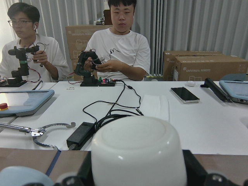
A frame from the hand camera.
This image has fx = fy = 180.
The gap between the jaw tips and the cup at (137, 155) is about 5.7 cm.
